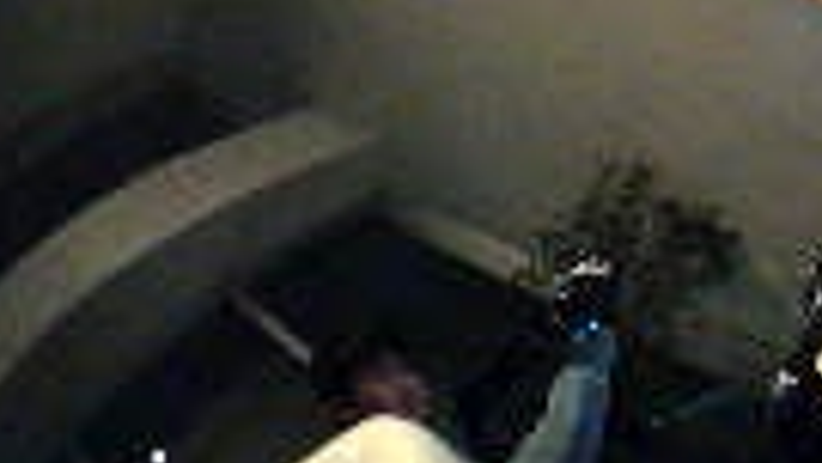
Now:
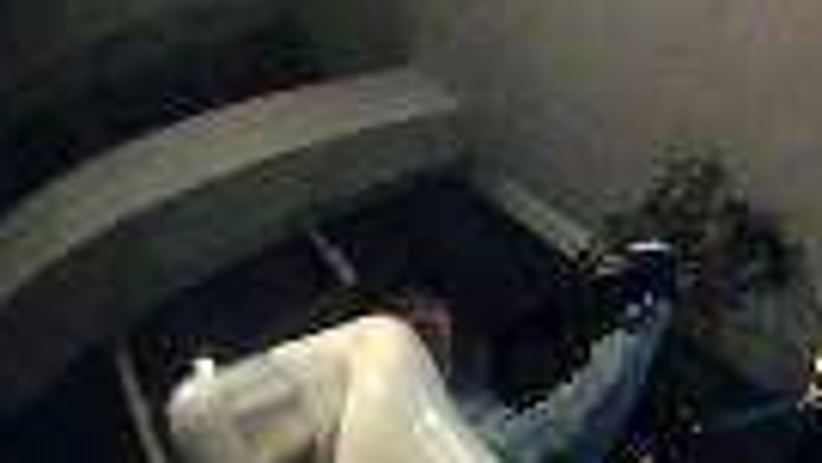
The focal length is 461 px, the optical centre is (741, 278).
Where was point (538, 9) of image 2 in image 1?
[443, 30]
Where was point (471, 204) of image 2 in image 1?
[398, 242]
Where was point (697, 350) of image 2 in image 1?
[648, 350]
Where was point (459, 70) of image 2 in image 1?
[368, 104]
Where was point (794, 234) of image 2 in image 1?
[729, 224]
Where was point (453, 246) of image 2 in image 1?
[387, 289]
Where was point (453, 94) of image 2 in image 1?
[363, 130]
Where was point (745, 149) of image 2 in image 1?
[674, 148]
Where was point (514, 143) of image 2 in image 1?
[434, 172]
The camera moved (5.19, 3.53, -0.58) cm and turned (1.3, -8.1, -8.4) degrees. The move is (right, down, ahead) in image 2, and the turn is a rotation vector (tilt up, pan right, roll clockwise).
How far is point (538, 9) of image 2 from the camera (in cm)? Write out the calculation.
Match in image 1: (443, 30)
Lens distortion: too large to triangulate
Estimated depth ≈ 223.8 cm
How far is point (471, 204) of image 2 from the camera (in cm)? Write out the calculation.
Match in image 1: (398, 242)
Lens distortion: too large to triangulate
Estimated depth ≈ 291.7 cm
